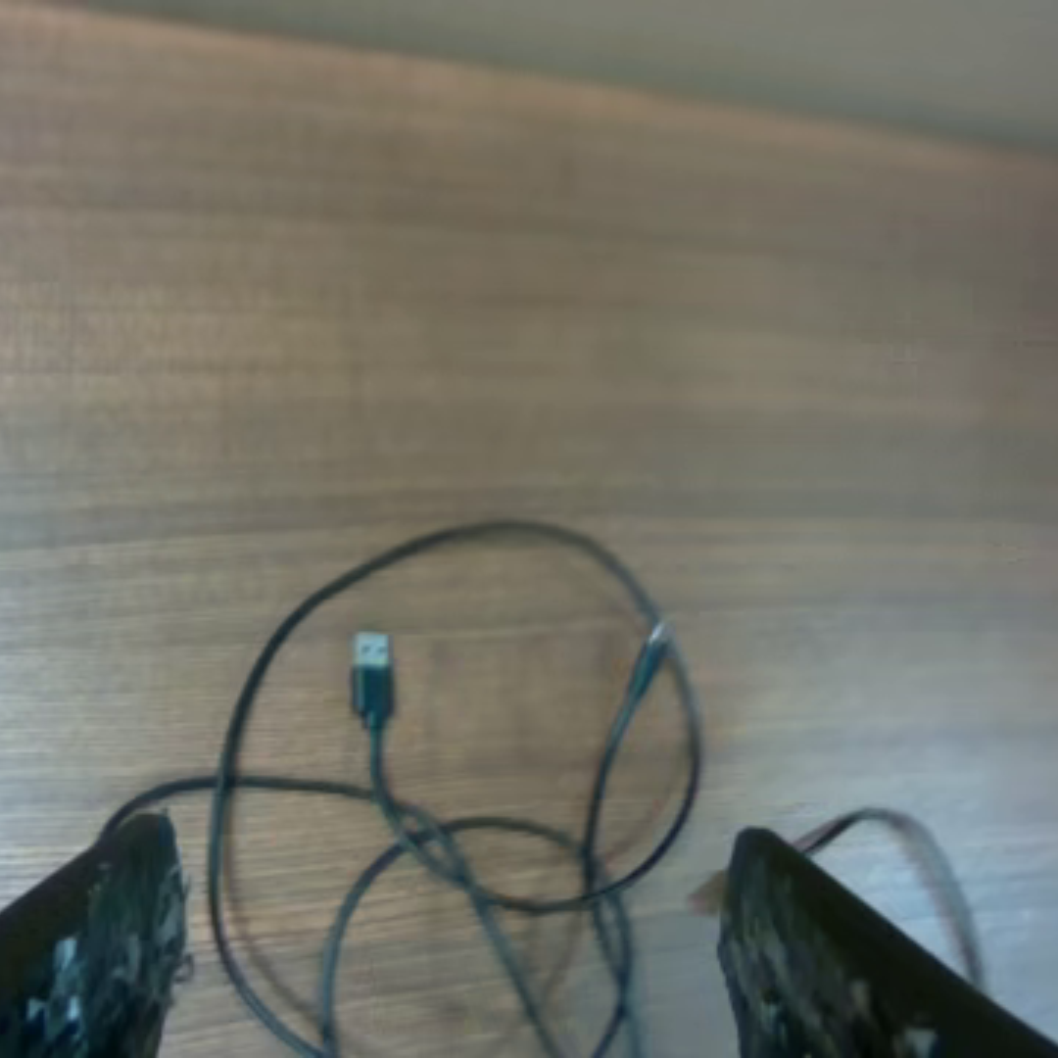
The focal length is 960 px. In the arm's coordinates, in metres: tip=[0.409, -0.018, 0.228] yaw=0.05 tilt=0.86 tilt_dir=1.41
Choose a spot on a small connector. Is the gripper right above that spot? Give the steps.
Small connector: at (368, 642)
Going straight down, the gripper lands at: (285, 895)
Offset right in the image ≈ 0.023 m
Offset up in the image ≈ 0.087 m
Image right, in the arm's axes = (cos(yaw), sin(yaw)) = (cos(0.05), sin(0.05)) = (0.999, 0.050)
Image up, in the arm's axes = (-sin(yaw), cos(yaw)) = (-0.050, 0.999)
Move = offset right × image right + offset up × image up = 0.023 × (0.999, 0.050) + 0.087 × (-0.050, 0.999) = (0.019, 0.088) m
Target = tip + move = (0.409, -0.018) + (0.019, 0.088) = (0.428, 0.070) m
Length of the move = √(0.019² + 0.088²) = 0.090 m
Lined up (within 0.02 m)? 0.090 ≥ 0.02, so no
